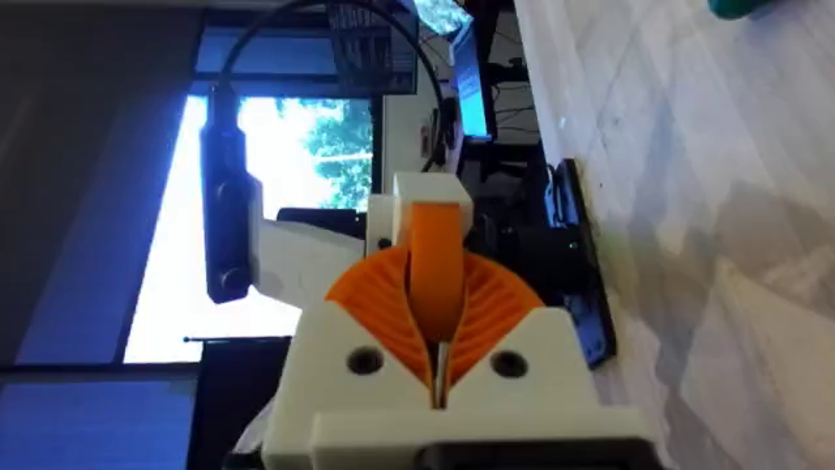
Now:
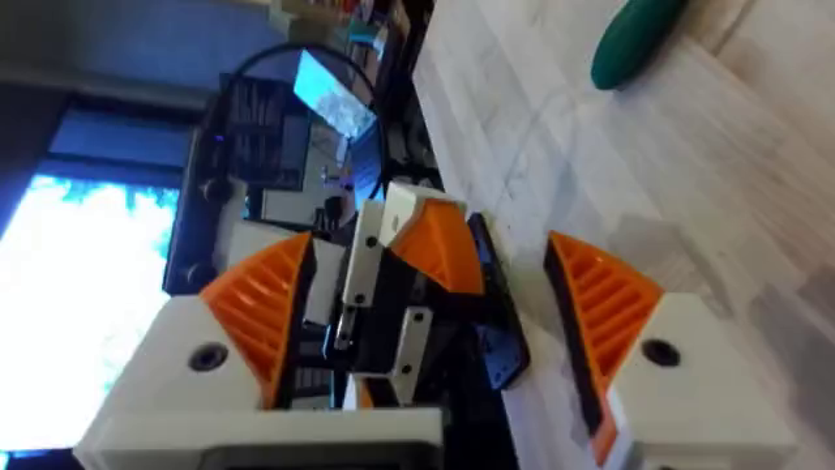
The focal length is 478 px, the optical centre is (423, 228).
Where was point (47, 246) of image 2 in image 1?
hidden
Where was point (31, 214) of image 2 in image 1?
[192, 132]
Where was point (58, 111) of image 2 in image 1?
[196, 29]
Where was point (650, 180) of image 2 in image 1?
[780, 167]
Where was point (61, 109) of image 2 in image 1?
[199, 26]
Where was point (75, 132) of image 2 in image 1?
[215, 49]
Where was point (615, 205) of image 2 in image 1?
[727, 190]
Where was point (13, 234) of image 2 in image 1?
[182, 150]
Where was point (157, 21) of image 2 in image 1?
out of view
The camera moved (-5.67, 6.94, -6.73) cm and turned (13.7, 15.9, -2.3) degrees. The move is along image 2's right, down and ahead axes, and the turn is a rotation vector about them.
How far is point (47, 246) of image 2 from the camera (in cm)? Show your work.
Same point in image 1: hidden, so can't triangulate
Depth ≈ 255.6 cm
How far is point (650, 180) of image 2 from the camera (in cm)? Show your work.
Same point in image 1: (780, 167)
Lens distortion: small
Corrected for the turn = (780, 167) rotated by (-13.7, -15.9, 2.3) degrees = (605, 293)
Shift in y = 293 - 180 = 113 px
Pixels from centre = 293 - 228 = 65 px
Depth = (focal length × move down - pixels from centre × move ahead) / shift = (478 × 6.94 - 65 × (-6.73)) / 113 = (3317.32 - (-437.45)) / 113 = 3754.77 / 113 = 33.2 cm
